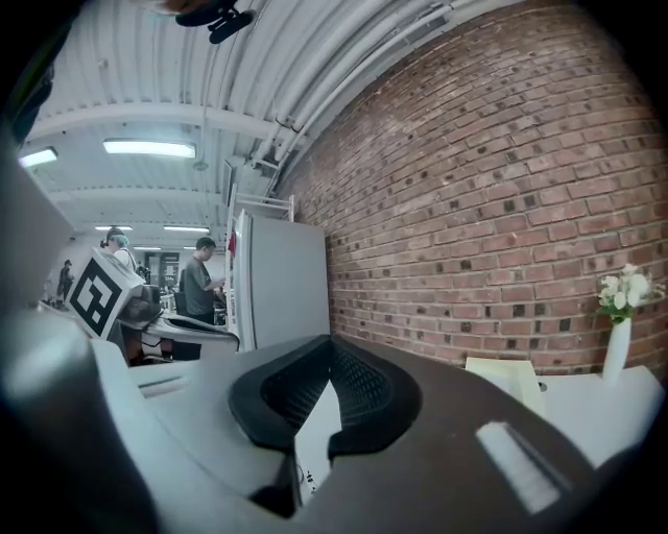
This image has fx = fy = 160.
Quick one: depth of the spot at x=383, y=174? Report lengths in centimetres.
Somewhere near 78.2 cm.

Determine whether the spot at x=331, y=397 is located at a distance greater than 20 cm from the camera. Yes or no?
Yes.

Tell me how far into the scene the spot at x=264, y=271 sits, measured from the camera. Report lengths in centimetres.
81.1 cm from the camera.

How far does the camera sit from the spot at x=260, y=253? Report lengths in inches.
I'd say 31.8 in.

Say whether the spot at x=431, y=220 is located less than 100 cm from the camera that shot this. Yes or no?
Yes.

